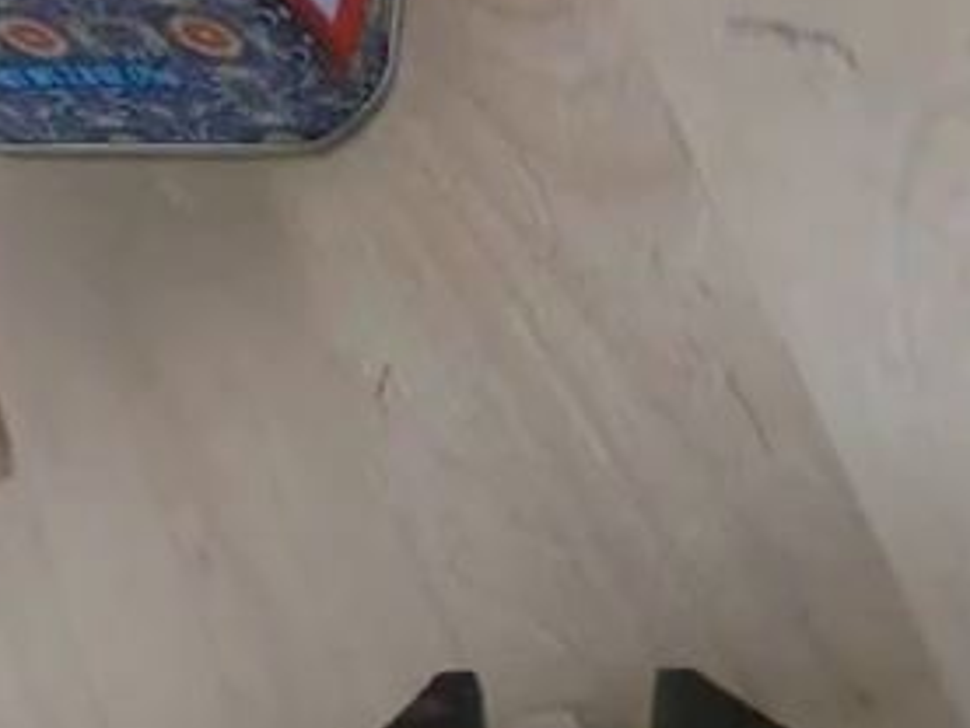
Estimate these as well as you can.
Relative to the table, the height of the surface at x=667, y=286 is 0in.
